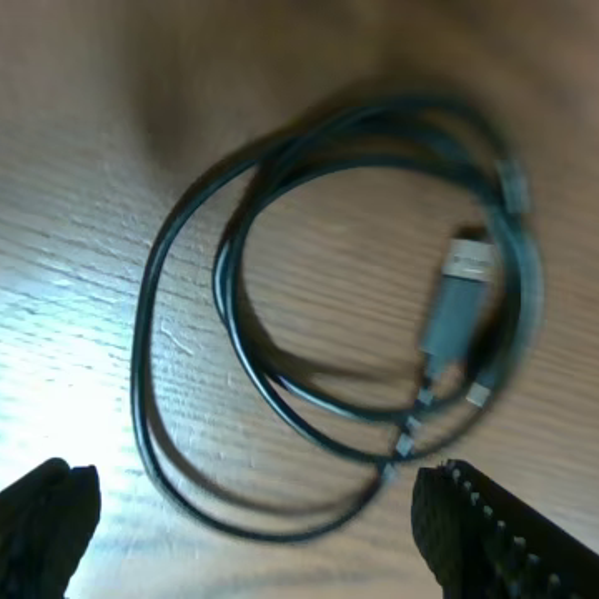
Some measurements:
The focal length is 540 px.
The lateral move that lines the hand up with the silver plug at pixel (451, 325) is 6.4cm right.
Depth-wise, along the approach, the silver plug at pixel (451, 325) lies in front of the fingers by 8.4cm.
